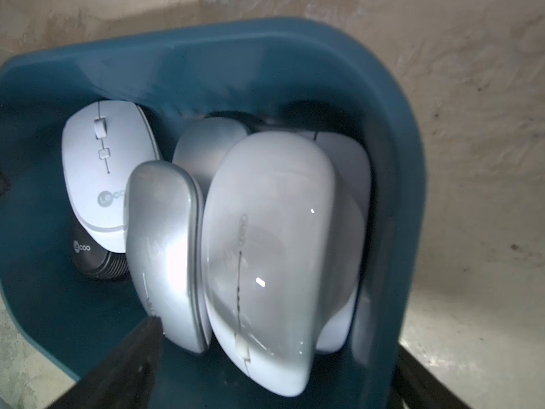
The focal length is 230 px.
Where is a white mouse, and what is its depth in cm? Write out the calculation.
Pixel: (109, 142)
Edges: (81, 223), (128, 102)
Span in pixels = √((128 - 81)² + (223 - 102)²) = 130 px
Physical span ≈ 8.6 cm
Distance from the camera = focal length · physical span / span in pixels = 230 · 8.6 / 130 = 15.2 cm
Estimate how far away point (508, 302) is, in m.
0.10
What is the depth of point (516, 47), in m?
0.10
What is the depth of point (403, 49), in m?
0.11
